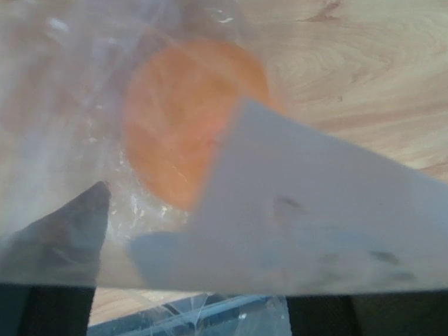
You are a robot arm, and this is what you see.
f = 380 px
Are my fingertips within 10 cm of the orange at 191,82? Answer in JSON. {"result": true}
